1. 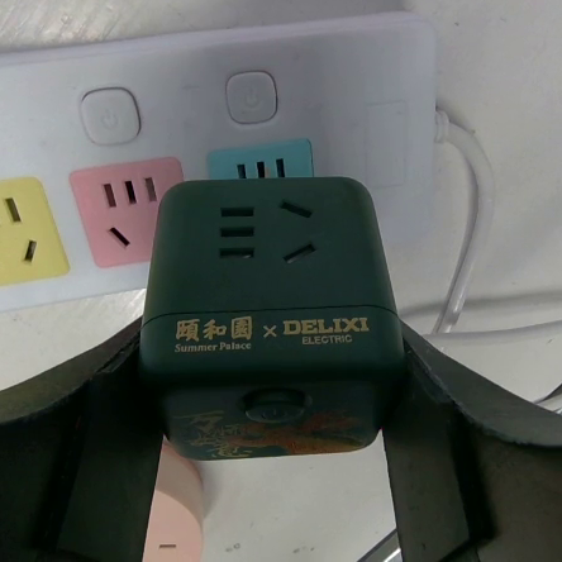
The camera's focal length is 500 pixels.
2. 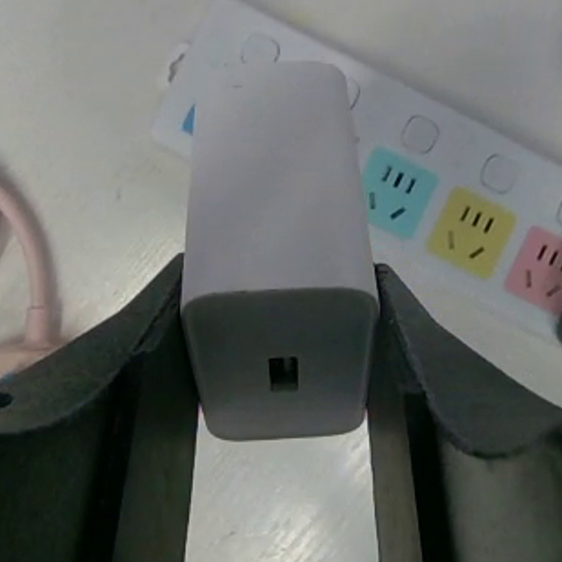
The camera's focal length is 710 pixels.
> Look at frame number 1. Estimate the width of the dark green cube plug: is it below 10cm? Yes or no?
yes
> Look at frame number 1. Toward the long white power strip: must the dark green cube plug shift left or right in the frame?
left
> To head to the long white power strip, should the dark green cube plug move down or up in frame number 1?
up
